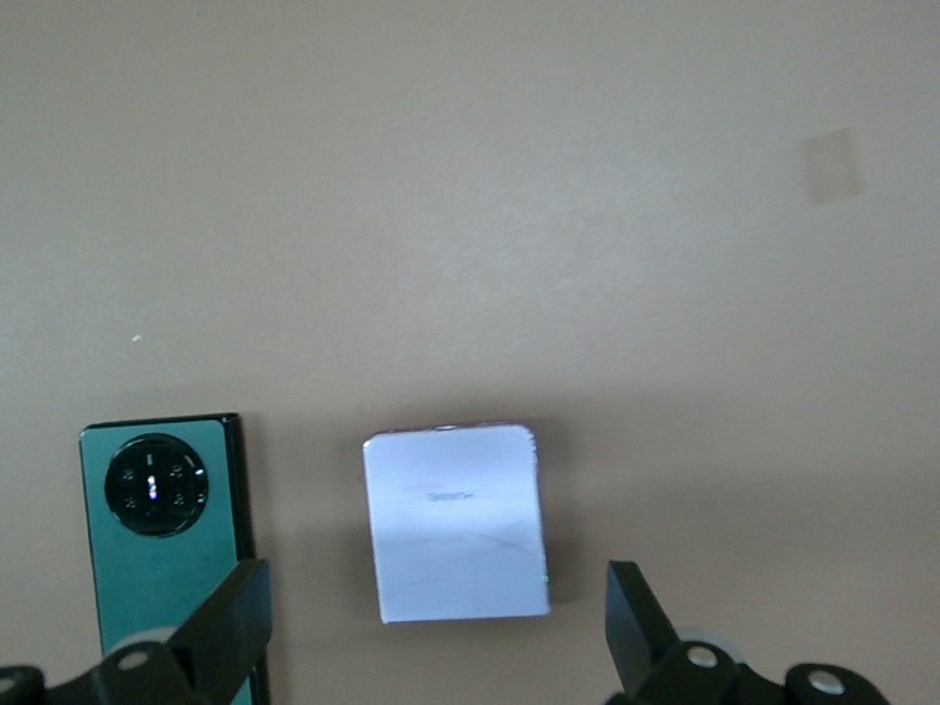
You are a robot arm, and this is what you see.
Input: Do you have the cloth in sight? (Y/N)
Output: N
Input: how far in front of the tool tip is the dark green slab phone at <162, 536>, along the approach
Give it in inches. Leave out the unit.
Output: 3.5
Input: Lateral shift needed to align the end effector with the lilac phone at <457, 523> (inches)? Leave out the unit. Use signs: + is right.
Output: +0.1
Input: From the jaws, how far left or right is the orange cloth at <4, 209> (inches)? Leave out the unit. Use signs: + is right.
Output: No orange cloth visible
